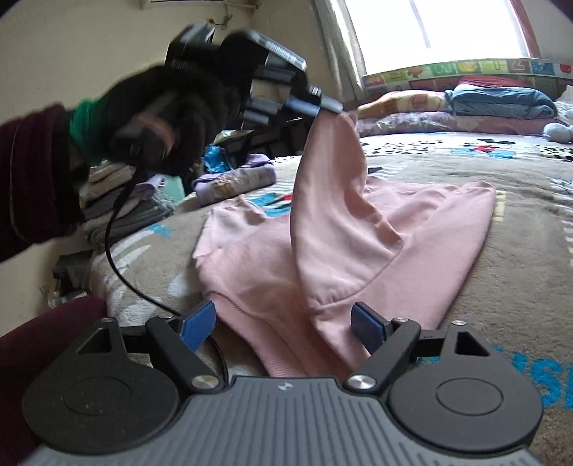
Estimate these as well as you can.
<question>depth of point (277, 92)
Answer in inches. Format: JSON</question>
<answer>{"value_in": 89.4}</answer>
<question>Which is at less depth: point (258, 76) or point (125, 226)? Format: JSON</question>
<answer>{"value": "point (258, 76)"}</answer>
<question>Depth to point (197, 87), please. Answer in inches. Format: JSON</question>
<answer>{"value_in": 7.3}</answer>
<question>Is point (259, 183) located more distant from the camera compared to point (359, 81)? Format: JSON</question>
<answer>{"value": false}</answer>
<question>What's the camera depth reading for point (399, 264)? Answer in inches. Format: JSON</question>
<answer>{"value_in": 7.1}</answer>
